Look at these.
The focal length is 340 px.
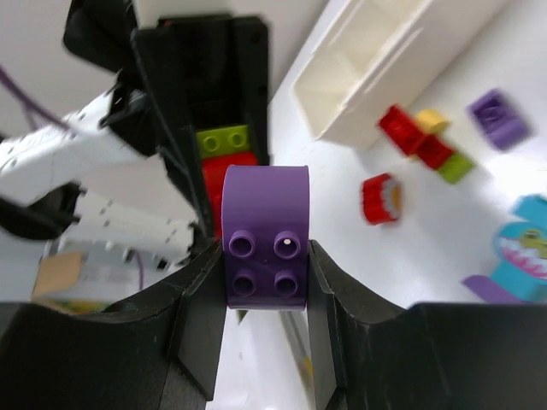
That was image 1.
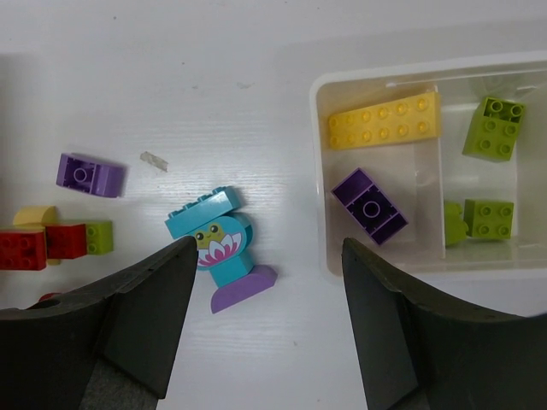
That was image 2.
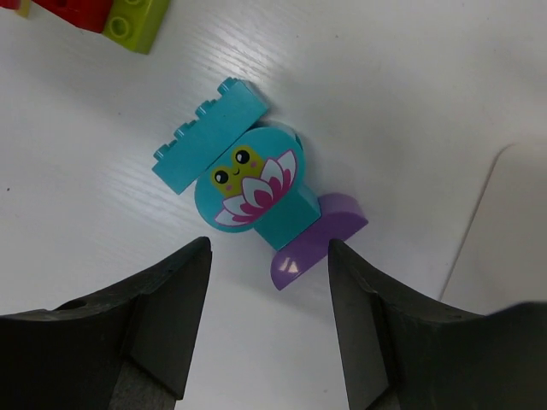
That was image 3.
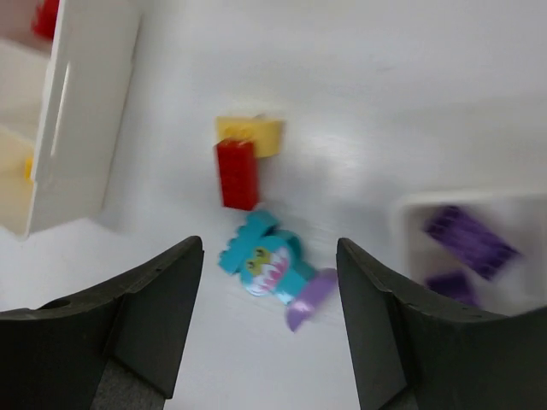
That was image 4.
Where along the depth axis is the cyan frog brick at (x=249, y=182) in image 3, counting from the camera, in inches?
Roughly 6.7 inches.
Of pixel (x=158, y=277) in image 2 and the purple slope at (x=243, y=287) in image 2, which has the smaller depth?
pixel (x=158, y=277) in image 2
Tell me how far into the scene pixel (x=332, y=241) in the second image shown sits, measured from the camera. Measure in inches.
Somewhere near 10.8 inches.
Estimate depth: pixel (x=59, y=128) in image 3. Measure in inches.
The camera is 7.6 inches from pixel (x=59, y=128) in image 3.
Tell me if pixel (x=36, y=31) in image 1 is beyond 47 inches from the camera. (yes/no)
No.
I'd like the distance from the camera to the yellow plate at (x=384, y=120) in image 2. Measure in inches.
Estimated at 10.3 inches.
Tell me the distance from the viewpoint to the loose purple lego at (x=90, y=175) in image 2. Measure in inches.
About 12.7 inches from the camera.
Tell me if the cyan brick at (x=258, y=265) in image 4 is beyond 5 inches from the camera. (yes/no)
Yes.
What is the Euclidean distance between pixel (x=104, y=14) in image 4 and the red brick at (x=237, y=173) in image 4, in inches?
approx 7.7 inches
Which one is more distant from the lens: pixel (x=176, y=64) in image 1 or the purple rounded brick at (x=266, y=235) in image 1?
I think pixel (x=176, y=64) in image 1.
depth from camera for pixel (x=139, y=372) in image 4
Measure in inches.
3.3 inches from the camera.
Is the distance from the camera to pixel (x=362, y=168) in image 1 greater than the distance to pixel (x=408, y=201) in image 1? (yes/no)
Yes.
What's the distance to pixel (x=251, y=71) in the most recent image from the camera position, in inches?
12.8 inches.
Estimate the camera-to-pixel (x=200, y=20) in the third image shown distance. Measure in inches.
About 6.8 inches from the camera.
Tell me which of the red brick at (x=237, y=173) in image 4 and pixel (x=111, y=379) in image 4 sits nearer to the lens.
Pixel (x=111, y=379) in image 4 is the nearer one.
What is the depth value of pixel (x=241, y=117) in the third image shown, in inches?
6.3 inches or so.
